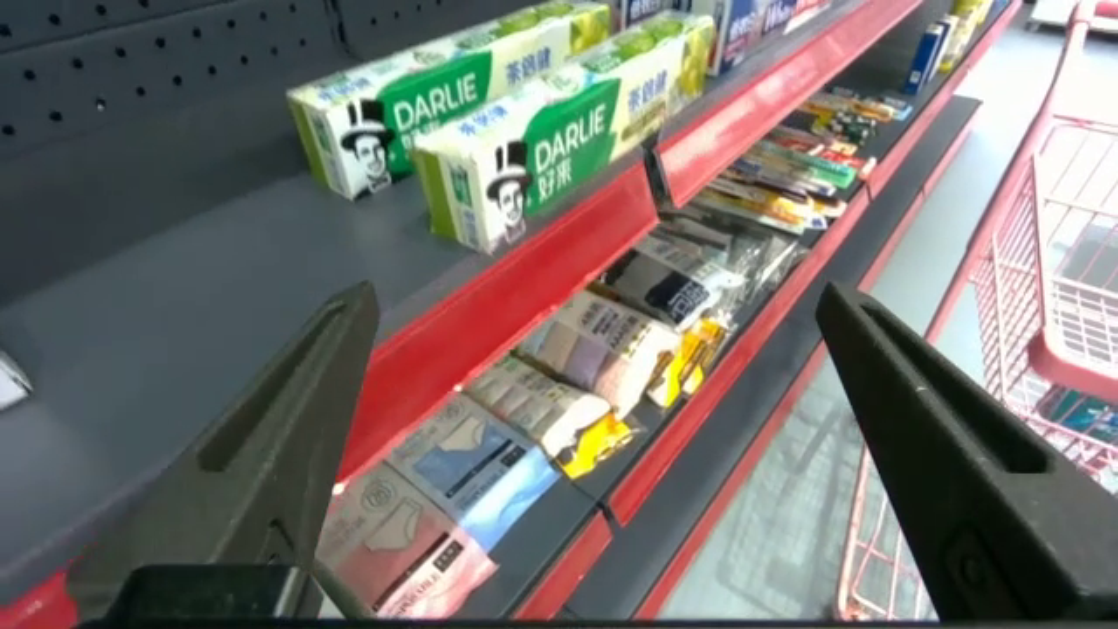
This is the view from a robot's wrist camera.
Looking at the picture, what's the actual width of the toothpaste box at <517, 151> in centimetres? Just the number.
5.4

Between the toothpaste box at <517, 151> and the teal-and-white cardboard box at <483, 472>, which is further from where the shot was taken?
teal-and-white cardboard box

